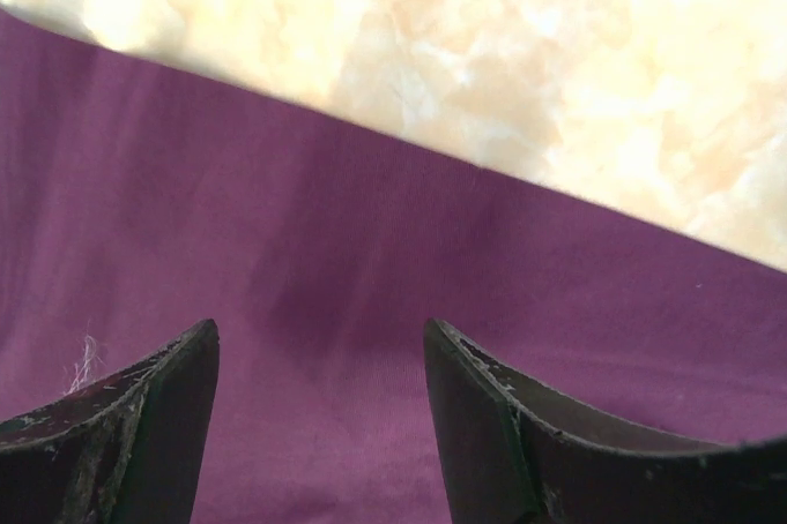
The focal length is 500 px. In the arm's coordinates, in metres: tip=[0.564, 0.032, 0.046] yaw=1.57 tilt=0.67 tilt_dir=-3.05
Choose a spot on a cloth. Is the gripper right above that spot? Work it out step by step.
Cloth: pixel (188, 203)
Spot straight below the gripper: (321, 315)
Gap right in the picture ≈ -0.043 m
Gap up in the picture ≈ 0.037 m
Picture right, in the arm's axes = (cos(yaw), sin(yaw)) = (cos(1.57), sin(1.57)) = (0.001, 1.000)
Picture up, in the arm's axes = (-sin(yaw), cos(yaw)) = (-1.000, 0.001)
Move = gap right × picture right + gap up × picture up = -0.043 × (0.001, 1.000) + 0.037 × (-1.000, 0.001) = (-0.037, -0.043) m
New position = tip + move = (0.564, 0.032) + (-0.037, -0.043) = (0.527, -0.011) m
Distance to move = √((-0.037)² + (-0.043)²) = 0.057 m
Lined up (within 0.02 m)? 0.057 ≥ 0.02, so no
